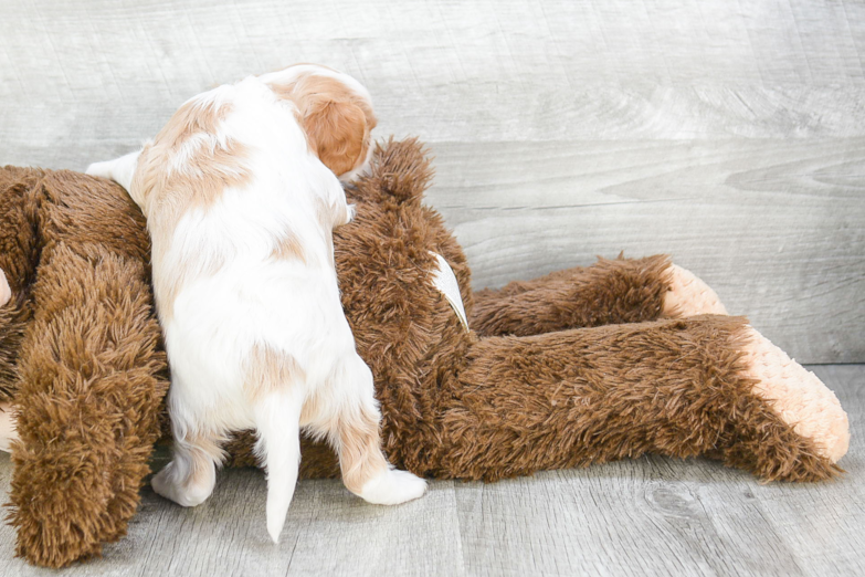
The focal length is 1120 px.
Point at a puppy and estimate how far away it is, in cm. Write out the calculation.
Location: (261, 281)
Opposite edges: (244, 82), (277, 539)
Span in the image = √((277 − 244)² + (539 − 82)²) = 458 px
Physical span ≈ 27.0 cm
Depth = focal length × physical span ÷ span in the image = 1120 × 27.0 ÷ 458 = 66.0 cm
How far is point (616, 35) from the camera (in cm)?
85.0
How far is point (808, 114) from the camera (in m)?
0.86
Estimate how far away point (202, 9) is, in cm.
84.3
